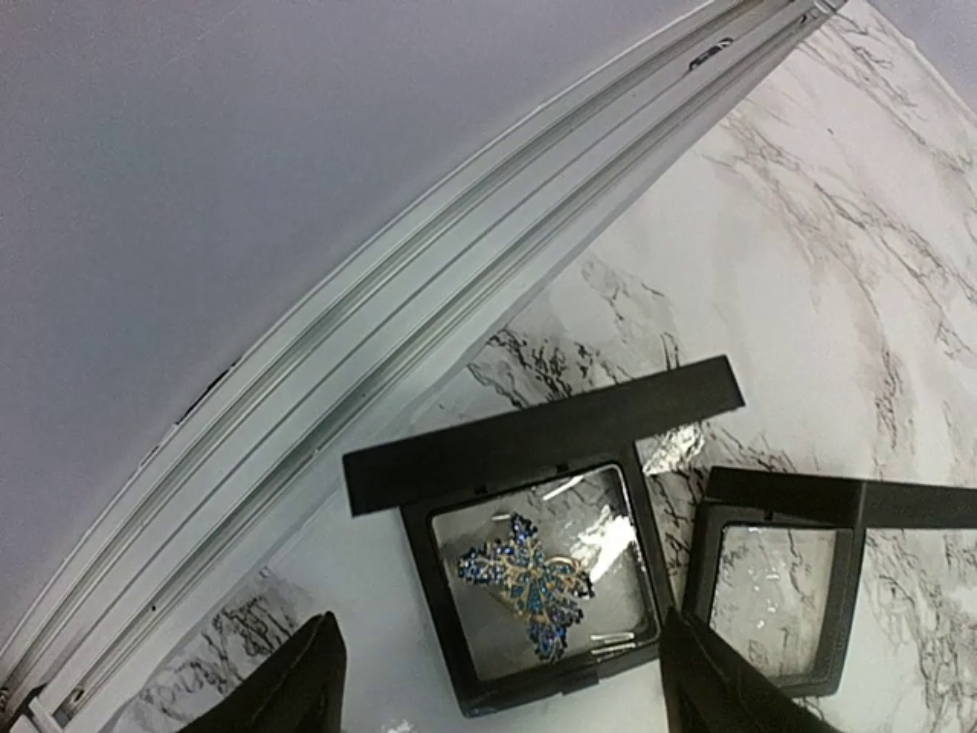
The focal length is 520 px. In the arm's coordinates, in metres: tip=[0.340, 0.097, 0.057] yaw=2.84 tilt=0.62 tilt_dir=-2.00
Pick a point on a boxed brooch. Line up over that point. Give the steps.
Boxed brooch: at (527, 590)
Going straight down, the gripper lands at: (489, 594)
Gap right in the picture ≈ 0.011 m
Gap up in the picture ≈ 0.000 m
Picture right, in the arm's axes = (cos(yaw), sin(yaw)) = (cos(2.84), sin(2.84)) = (-0.955, 0.297)
Picture up, in the arm's axes = (-sin(yaw), cos(yaw)) = (-0.297, -0.955)
Move = gap right × picture right + gap up × picture up = 0.011 × (-0.955, 0.297) + 0.000 × (-0.297, -0.955) = (-0.011, 0.003) m
New position = tip + move = (0.340, 0.097) + (-0.011, 0.003) = (0.329, 0.100) m
Distance to move = √((-0.011)² + 0.003²) = 0.011 m
Lined up before moving (within 0.02 m)? 0.011 < 0.02, so yes
